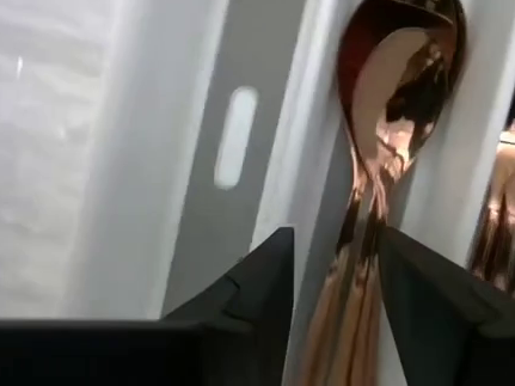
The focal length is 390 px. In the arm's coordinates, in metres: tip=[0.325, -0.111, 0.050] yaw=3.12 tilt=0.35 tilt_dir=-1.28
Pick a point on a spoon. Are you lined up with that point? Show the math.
Spoon: pixel (388, 11)
Where the gripper would land: (341, 218)
Error right in the image ≈ 0.016 m
Error up in the image ≈ 0.073 m
Image right, in the arm's axes = (cos(yaw), sin(yaw)) = (cos(3.12), sin(3.12)) = (-1.000, 0.022)
Image up, in the arm's axes = (-sin(yaw), cos(yaw)) = (-0.022, -1.000)
Move = error right * image right + error up * image up = 0.016 * (-1.000, 0.022) + 0.073 * (-0.022, -1.000) = (-0.018, -0.073) m
Target = tip + move = (0.325, -0.111) + (-0.018, -0.073) = (0.307, -0.184) m
Distance to move = sqrt((-0.018)^2 + (-0.073)^2) = 0.075 m
Lined up (within 0.02 m)? 0.075 >= 0.02, so no
